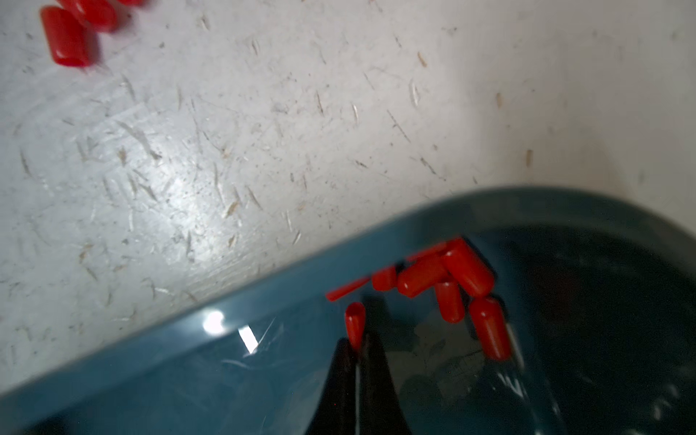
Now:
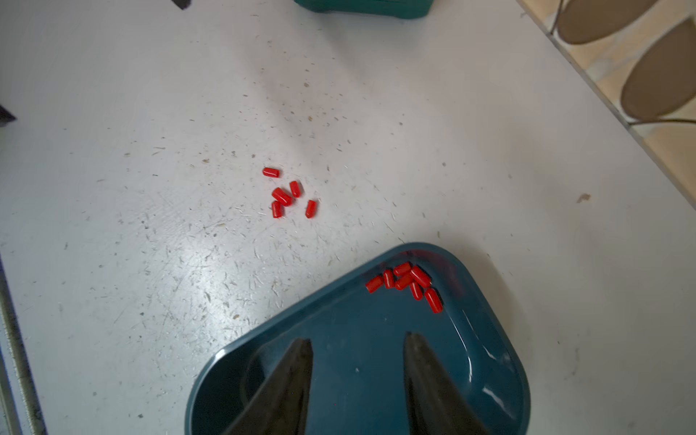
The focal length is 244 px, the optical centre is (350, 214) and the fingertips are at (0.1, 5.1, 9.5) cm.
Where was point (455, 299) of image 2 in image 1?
[546, 332]
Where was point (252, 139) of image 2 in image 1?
out of view
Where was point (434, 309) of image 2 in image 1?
[489, 351]
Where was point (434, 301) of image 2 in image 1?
[494, 332]
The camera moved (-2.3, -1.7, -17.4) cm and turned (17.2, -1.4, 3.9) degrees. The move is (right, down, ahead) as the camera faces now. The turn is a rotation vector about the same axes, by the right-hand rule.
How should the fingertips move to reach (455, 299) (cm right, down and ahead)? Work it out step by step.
Match in image 1: (546, 332)
Lens distortion: small
Without the rotation = (546, 332) rotated by (-17.2, 1.4, -3.9) degrees = (614, 427)
Parallax in x = 614 − 455 = 159 px
Pixels from centre = 614 − 350 = 264 px
Depth = (focal length × move right − pixels from centre × move ahead) / parallax = (244 × (-2.3) − 264 × (-17.4)) / 159 = (-561.2 − (-4593.6)) / 159 = 4032.4 / 159 = 25.4 cm
Right of the camera ≈ 10.8 cm
Down from the camera ≈ 8.3 cm
From the fingertips = (right, down, depth) − fingertips = (10.8, 8.3, 25.4) − (0.1, 5.1, 9.5) = (10.7, 3.2, 15.9) cm
Between the fingers? no
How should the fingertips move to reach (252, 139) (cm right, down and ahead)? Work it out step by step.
Match in image 1: out of view, so can't triangulate
Depth ≈ 29.6 cm
Right of the camera ≈ -11.9 cm
Down from the camera ≈ -8.5 cm
From the fingertips = (right, down, depth) − fingertips = (-11.9, -8.5, 29.6) − (0.1, 5.1, 9.5) = (-12.0, -13.6, 20.1) cm
Between the fingers? no
